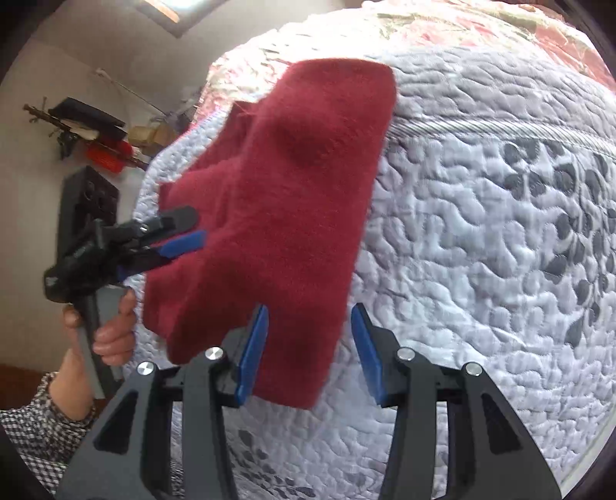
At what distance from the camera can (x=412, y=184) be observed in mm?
163

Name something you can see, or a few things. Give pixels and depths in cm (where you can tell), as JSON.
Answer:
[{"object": "bedcover", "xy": [481, 239], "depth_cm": 12.9}, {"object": "floral quilt", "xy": [500, 27]}]

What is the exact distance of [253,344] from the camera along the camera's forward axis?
0.298 ft

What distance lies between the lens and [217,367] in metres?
0.072

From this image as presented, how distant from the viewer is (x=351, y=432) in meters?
0.169

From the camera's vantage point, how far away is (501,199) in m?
0.118

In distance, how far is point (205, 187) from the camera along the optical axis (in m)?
0.268

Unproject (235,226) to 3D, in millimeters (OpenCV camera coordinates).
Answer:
(-54, -19, 169)

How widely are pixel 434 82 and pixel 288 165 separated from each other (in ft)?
0.523

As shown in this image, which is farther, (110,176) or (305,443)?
(110,176)

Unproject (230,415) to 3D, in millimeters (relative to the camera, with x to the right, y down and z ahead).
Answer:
(-101, 210, 241)

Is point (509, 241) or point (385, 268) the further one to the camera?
point (385, 268)

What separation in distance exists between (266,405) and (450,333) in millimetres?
202

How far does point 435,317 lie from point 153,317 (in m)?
0.353

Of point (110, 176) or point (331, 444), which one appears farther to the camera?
point (110, 176)

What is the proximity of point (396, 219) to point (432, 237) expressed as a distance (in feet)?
0.105

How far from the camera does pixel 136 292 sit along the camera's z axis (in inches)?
14.57

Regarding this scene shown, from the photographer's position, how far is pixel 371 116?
0.155m
